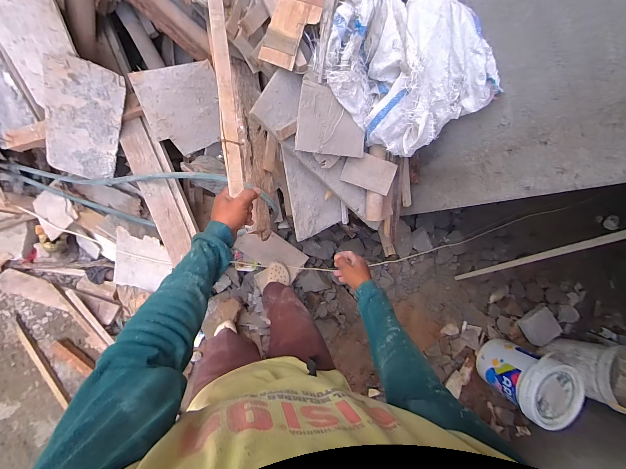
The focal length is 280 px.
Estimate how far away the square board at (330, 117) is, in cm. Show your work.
Opposite edges: (325, 85), (325, 154)
Real span ~ 20.2 cm
Apparent span = 154 - 85 = 69 px
Depth = focal length * real span / apparent span = 280 * 20.2 / 69 = 82.0 cm
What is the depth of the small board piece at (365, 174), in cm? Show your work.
Opposite edges: (344, 163), (392, 181)
Real span ~ 17.5 cm
Apparent span = sqrt((392 - 344)**2 + (181 - 163)**2) = 51 px
Depth = focal length * real span / apparent span = 280 * 17.5 / 51 = 96.1 cm
